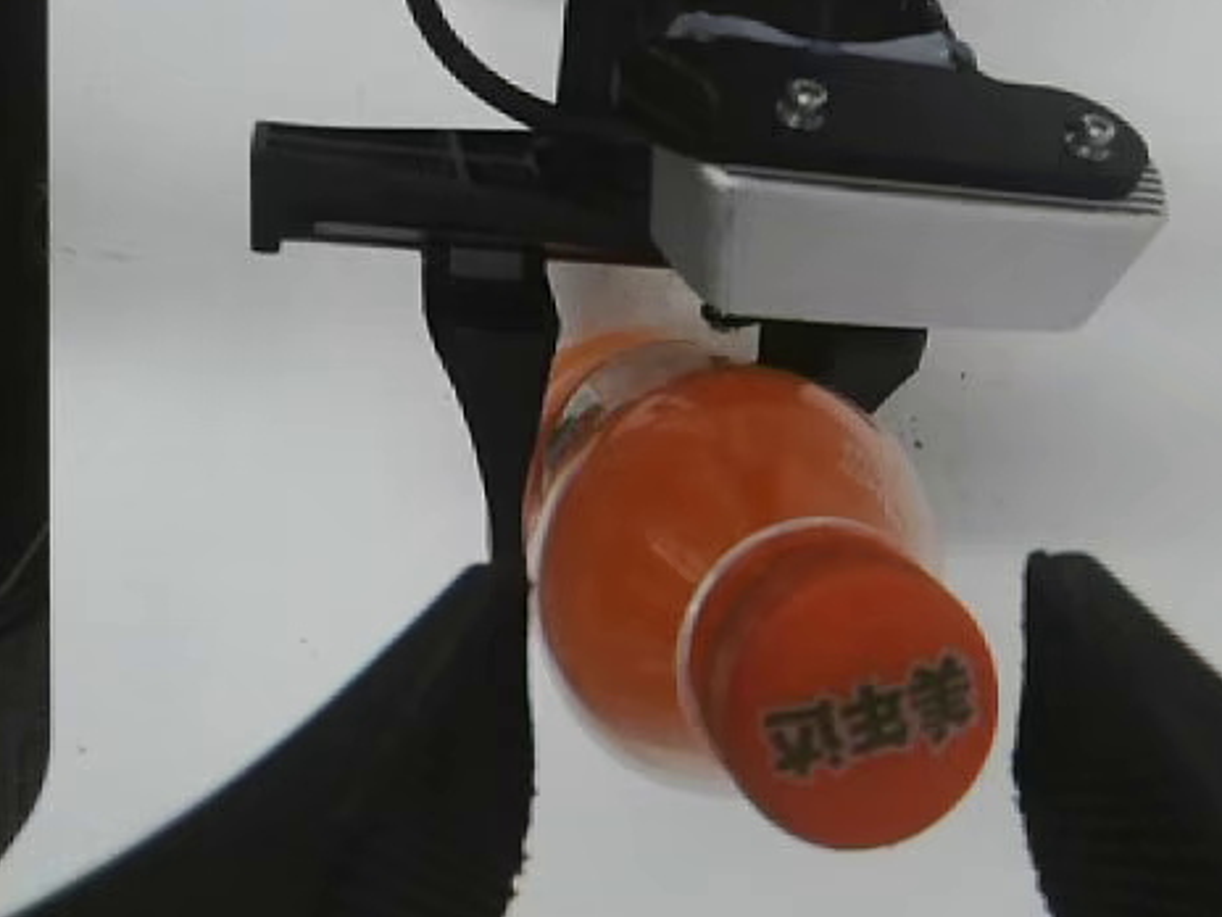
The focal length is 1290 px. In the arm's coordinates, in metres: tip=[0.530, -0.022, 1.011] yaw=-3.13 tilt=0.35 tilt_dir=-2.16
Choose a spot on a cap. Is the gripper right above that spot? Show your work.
Cap: at (846, 710)
Going straight down, the gripper lands at: (660, 458)
Gap right in the picture ≈ 0.015 m
Gap up in the picture ≈ -0.018 m
Picture right, in the arm's axes = (cos(yaw), sin(yaw)) = (cos(-3.13), sin(-3.13)) = (-1.000, -0.012)
Picture up, in the arm's axes = (-sin(yaw), cos(yaw)) = (0.012, -1.000)
Move = gap right × picture right + gap up × picture up = 0.015 × (-1.000, -0.012) + (-0.018) × (0.012, -1.000) = (-0.015, 0.018) m
Goal = tip + move = (0.530, -0.022) + (-0.015, 0.018) = (0.515, -0.004) m
Length of the move = √((-0.015)² + 0.018²) = 0.023 m
Lined up (within 0.02 m)? 0.023 ≥ 0.02, so no
